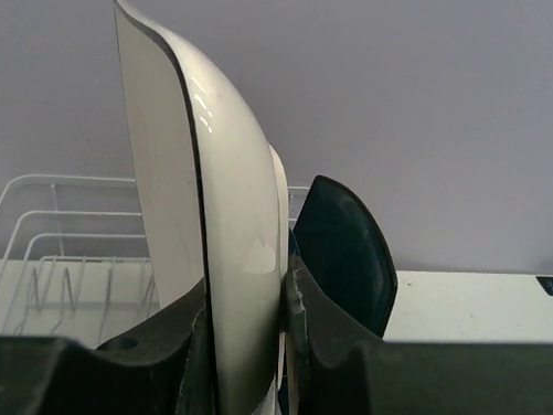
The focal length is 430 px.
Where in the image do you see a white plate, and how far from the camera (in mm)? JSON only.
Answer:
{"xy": [224, 224], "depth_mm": 105}

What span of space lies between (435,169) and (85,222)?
0.371 meters

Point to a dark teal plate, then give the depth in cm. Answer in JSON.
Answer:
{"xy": [350, 257], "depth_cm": 30.8}

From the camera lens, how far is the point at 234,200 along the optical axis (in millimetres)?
106

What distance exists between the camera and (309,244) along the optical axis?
14.87 inches

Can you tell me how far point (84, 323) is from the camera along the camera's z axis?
403 mm

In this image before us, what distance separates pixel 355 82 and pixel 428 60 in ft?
0.215

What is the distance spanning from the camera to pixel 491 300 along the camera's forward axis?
0.547 m

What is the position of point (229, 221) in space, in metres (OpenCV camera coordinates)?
(-0.011, 0.003, 0.105)

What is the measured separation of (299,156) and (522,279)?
0.387 metres

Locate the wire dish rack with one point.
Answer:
(30, 238)

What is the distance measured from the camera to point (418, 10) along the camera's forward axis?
346mm

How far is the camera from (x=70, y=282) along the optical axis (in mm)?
430

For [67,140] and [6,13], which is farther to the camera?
[67,140]

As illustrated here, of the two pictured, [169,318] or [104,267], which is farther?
[104,267]

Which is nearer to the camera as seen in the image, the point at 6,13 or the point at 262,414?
the point at 262,414

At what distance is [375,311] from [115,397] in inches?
9.44

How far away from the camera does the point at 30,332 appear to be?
386 millimetres

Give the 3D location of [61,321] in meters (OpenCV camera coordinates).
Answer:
(-0.201, 0.107, 0.400)

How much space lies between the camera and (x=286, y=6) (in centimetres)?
33.1
